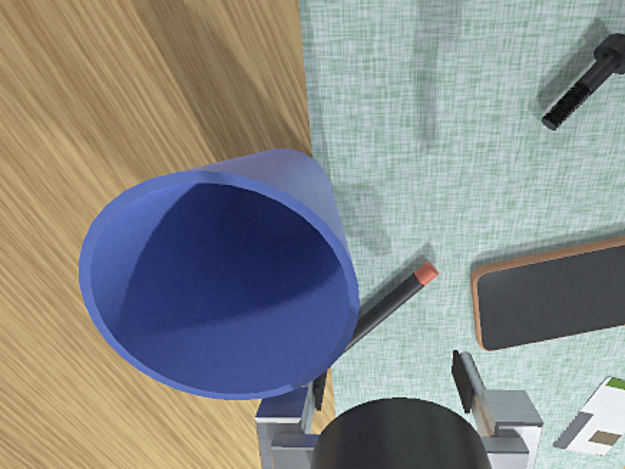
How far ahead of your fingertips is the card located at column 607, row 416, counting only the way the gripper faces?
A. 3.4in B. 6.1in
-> A
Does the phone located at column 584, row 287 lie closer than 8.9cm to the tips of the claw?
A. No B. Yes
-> A
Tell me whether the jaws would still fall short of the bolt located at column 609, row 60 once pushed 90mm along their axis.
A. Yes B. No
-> B
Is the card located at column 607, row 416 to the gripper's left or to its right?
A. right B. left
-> A
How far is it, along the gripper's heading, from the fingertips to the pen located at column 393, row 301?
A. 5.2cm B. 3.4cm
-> A
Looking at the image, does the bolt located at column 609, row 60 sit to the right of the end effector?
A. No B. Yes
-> B
